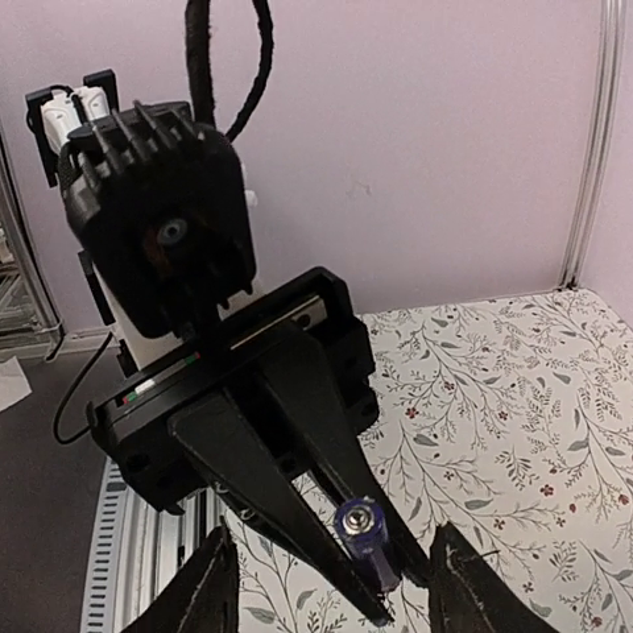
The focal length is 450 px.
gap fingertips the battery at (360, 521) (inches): 0.6
